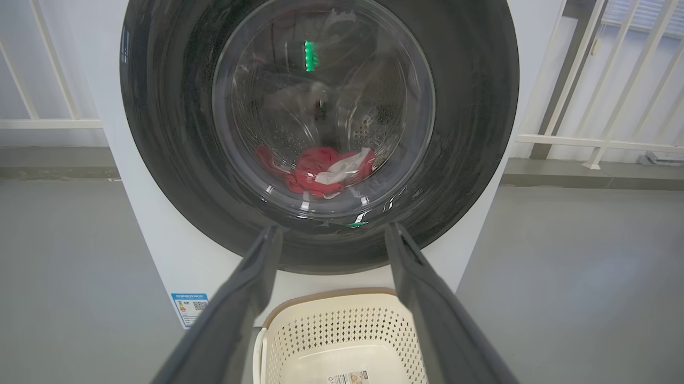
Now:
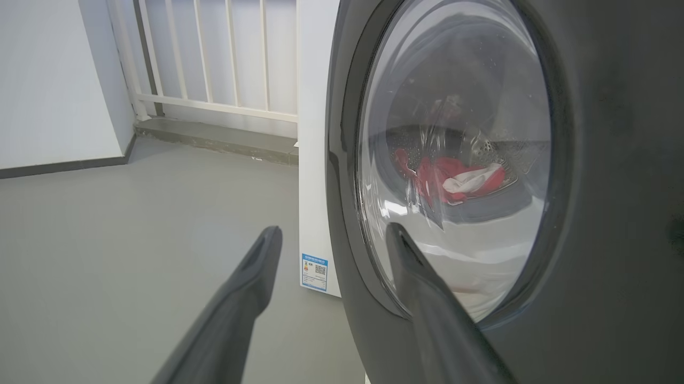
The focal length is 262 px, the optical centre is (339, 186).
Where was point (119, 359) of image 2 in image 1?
out of view
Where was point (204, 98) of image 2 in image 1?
[25, 115]
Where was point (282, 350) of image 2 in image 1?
out of view
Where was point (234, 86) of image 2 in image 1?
[64, 93]
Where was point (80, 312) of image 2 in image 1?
out of view
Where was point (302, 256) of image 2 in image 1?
[173, 296]
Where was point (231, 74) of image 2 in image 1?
[56, 79]
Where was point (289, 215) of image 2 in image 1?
hidden
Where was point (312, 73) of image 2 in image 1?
[102, 66]
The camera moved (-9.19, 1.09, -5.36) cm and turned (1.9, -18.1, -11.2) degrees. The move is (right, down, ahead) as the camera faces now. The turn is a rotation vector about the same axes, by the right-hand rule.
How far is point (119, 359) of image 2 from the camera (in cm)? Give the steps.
Same point in image 1: out of view, so can't triangulate
Estimated depth ≈ 45.8 cm
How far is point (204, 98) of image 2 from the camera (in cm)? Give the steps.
Same point in image 1: (25, 115)
Lens distortion: too large to triangulate
Estimated depth ≈ 125.5 cm
